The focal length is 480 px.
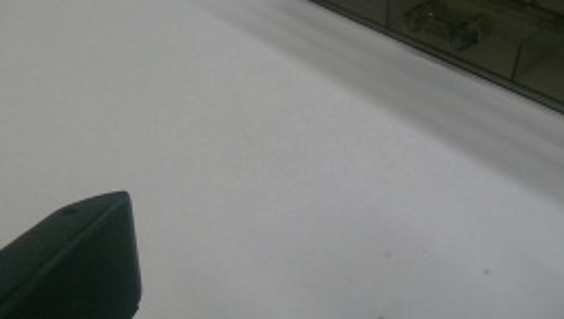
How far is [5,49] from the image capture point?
27.2 cm

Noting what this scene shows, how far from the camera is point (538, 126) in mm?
184

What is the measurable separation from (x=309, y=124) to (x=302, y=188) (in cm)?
3.7

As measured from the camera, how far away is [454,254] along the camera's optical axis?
0.145 meters

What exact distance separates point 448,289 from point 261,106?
11.3cm

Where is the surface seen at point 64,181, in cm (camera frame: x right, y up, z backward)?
(-8.2, -0.9, -18.8)

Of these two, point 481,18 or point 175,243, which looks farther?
point 481,18

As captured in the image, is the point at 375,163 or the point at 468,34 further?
the point at 468,34

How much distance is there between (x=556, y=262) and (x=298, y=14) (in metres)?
0.191

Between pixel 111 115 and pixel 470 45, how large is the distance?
0.160 metres

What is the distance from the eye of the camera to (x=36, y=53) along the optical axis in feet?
0.873

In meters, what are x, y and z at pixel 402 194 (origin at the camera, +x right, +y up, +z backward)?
(0.042, -0.012, -0.165)

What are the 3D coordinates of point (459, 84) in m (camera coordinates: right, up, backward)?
(0.079, 0.033, -0.209)

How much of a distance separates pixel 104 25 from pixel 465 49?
20.0 cm

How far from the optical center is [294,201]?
168 millimetres

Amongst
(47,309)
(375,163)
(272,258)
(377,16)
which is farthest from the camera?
(377,16)

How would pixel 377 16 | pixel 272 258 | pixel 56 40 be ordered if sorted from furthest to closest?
1. pixel 56 40
2. pixel 377 16
3. pixel 272 258

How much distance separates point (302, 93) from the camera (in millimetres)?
215

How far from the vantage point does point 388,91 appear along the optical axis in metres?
0.211

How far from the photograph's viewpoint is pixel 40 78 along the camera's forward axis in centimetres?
24.6

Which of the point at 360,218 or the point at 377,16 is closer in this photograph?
the point at 360,218

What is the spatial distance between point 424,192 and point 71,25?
0.229m

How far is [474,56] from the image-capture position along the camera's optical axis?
20.6cm
